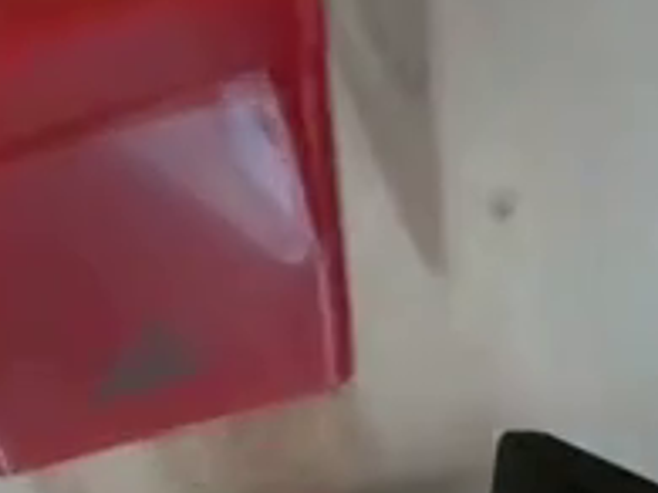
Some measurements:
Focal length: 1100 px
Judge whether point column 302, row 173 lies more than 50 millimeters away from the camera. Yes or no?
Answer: Yes
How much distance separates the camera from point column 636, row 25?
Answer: 141 millimeters
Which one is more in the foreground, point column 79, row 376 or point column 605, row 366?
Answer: Point column 79, row 376
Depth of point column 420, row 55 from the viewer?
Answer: 133 millimeters
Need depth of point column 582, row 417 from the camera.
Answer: 198 millimeters
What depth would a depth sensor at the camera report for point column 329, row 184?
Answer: 103 millimeters
